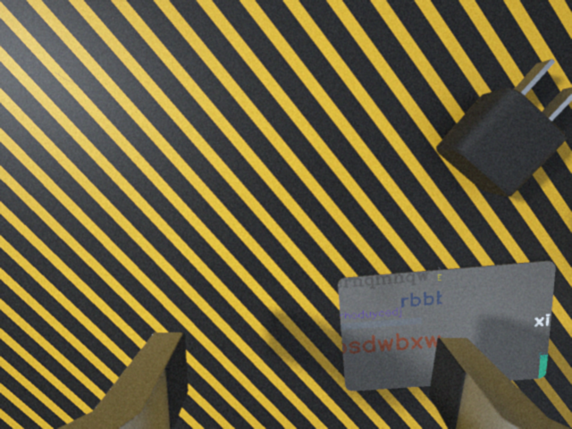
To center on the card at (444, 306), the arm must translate right.
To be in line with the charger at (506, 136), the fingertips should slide 60 millimeters to the right.
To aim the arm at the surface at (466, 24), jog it 54 millimeters to the right and 108 millimeters up.
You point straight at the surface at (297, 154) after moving 4 millimeters to the left and 65 millimeters up.
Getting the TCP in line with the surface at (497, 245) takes 76 millimeters to the right and 30 millimeters up.
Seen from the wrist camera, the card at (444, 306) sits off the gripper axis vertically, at 3 millimeters up.
